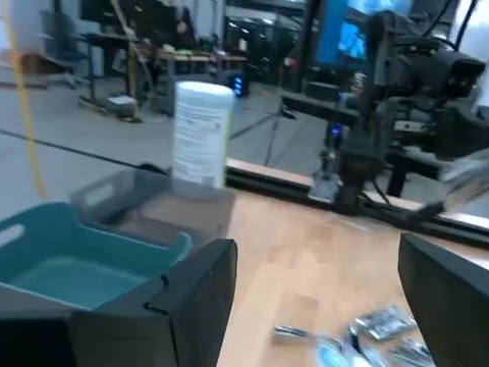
Camera view: the teal bin at pixel x=40, y=263 left or right of the gripper?
left
In the wrist camera, up or down from the end effector centerline, how far is the teal bin at pixel x=40, y=263 (millimetres)?
down: 168 mm
What's the along-axis gap between the gripper tips and the teal bin at pixel x=40, y=263 (millimetres)?
~245 mm
